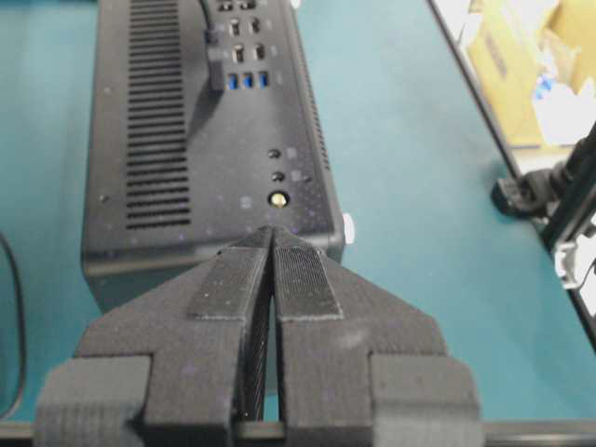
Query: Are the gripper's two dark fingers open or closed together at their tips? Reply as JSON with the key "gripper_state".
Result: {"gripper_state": "closed"}
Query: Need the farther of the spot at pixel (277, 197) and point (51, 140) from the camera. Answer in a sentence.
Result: Comparing how far the spot at pixel (277, 197) and point (51, 140) are from the camera, the farther is point (51, 140).
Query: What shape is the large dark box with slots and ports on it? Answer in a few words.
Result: A rectangular box
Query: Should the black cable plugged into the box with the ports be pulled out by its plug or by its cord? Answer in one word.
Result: Plug
